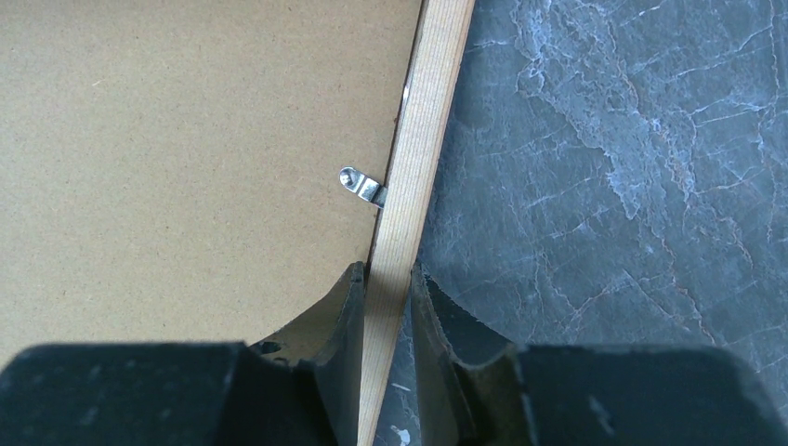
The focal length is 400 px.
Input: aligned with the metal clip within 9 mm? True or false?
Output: false
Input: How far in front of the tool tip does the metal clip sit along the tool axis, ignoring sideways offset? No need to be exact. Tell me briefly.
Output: It's 24 mm.
